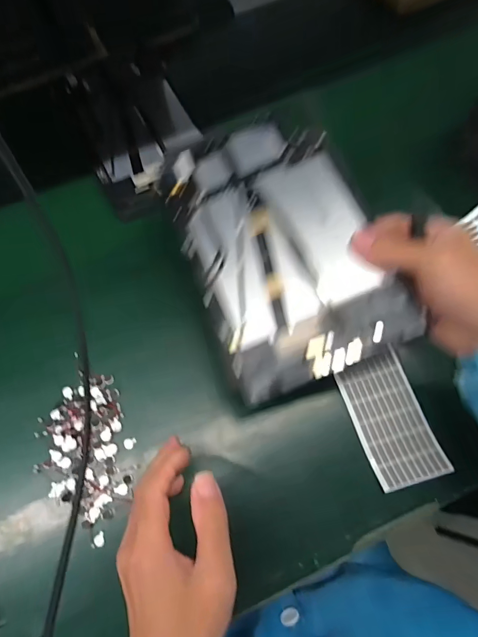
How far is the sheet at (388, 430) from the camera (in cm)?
38.5
